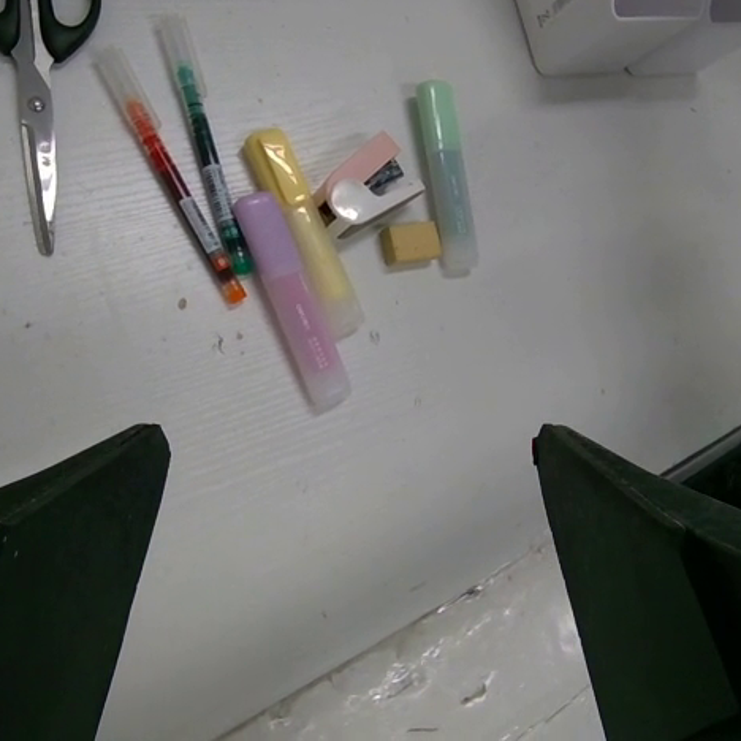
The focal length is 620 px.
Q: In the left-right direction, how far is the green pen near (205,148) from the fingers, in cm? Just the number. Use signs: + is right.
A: -8.2
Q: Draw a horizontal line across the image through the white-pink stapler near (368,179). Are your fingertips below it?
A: Yes
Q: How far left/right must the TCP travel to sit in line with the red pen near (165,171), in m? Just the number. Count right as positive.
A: -0.099
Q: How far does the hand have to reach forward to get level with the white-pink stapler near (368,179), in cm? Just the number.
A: 21.6
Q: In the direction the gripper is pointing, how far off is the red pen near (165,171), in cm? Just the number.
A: 19.2
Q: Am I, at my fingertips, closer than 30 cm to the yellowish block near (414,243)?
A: Yes
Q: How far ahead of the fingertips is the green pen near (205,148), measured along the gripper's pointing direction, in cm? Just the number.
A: 21.0
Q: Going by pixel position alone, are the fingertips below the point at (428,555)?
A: No
